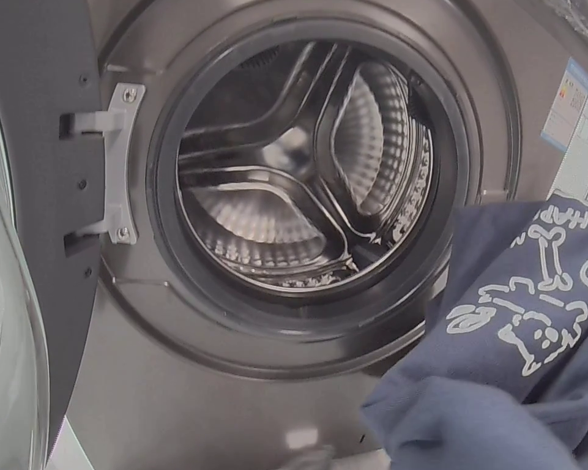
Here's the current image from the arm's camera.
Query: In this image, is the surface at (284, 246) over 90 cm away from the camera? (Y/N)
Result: N.
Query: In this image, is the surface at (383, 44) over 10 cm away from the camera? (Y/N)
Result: Y.
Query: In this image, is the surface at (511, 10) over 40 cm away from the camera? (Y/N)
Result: N.
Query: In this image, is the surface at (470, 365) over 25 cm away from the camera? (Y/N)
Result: N.
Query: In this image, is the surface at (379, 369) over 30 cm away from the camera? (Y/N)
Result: Y.
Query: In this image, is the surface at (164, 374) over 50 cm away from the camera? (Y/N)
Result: N.
